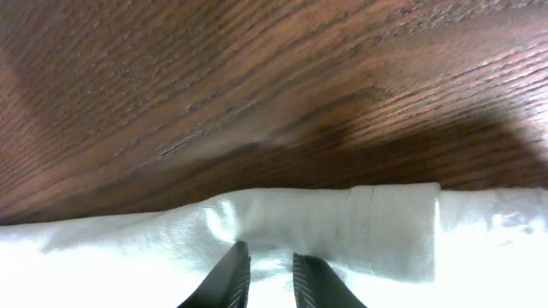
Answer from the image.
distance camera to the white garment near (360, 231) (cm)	7.4
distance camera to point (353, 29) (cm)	6.6
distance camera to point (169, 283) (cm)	11.8
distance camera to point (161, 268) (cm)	11.4
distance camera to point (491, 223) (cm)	6.4
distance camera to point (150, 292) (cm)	12.7
